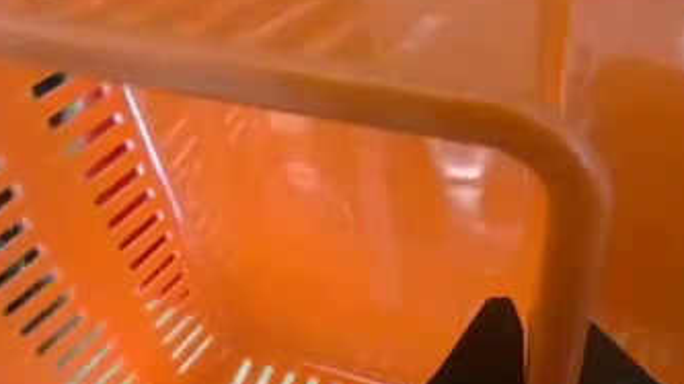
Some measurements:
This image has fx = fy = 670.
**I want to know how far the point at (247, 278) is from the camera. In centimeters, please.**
Approximately 20.8 cm

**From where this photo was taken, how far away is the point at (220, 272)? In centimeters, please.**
Approximately 21.1 cm

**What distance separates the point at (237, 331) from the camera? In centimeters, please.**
Approximately 22.0 cm

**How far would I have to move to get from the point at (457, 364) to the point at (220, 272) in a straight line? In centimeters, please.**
Approximately 14.3 cm

